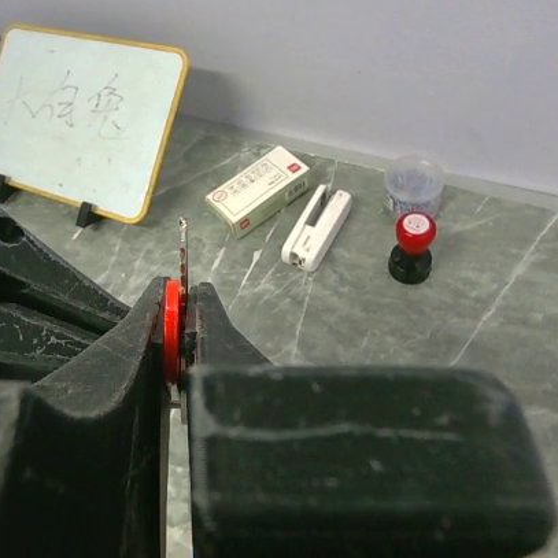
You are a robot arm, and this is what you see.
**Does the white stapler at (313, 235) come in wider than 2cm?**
yes

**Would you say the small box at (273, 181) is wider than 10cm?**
no

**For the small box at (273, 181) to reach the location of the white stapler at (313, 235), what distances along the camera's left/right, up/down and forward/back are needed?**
3.6cm right, 6.0cm down and 4.4cm back

